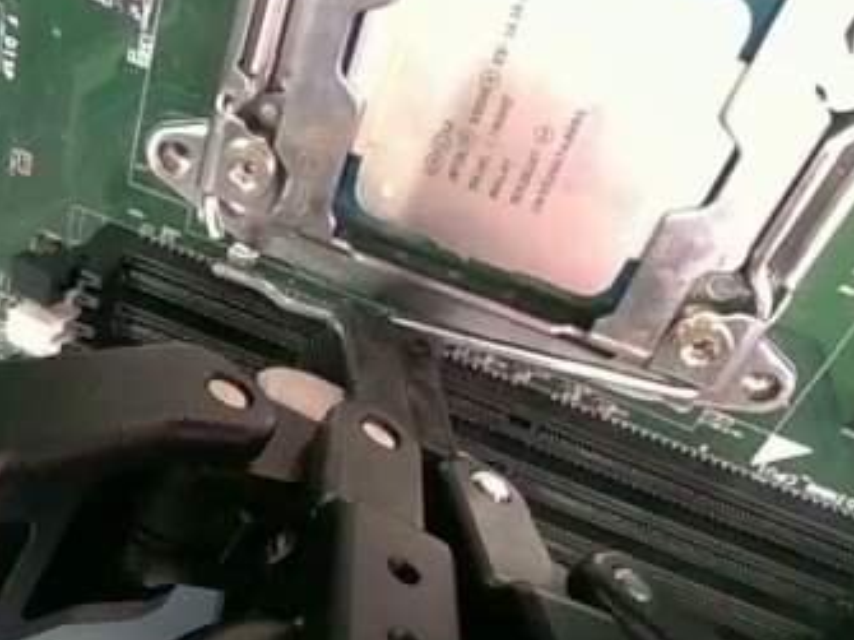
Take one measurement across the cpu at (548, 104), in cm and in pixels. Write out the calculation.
Actual size ~ 4.5 cm
Opposite edges: (392, 42), (721, 174)
Apparent size = sqrt((721 - 392)**2 + (174 - 42)**2) = 354 px
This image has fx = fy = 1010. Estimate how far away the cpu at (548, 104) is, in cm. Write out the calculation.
Depth = focal length * actual size / apparent size = 1010 * 4.5 / 354 = 12.8 cm
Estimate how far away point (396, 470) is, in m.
0.115
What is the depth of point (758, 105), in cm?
12.2
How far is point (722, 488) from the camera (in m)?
0.159
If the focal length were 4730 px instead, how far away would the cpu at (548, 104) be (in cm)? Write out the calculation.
Depth = focal length * actual size / apparent size = 4730 * 4.5 / 354 = 60.1 cm
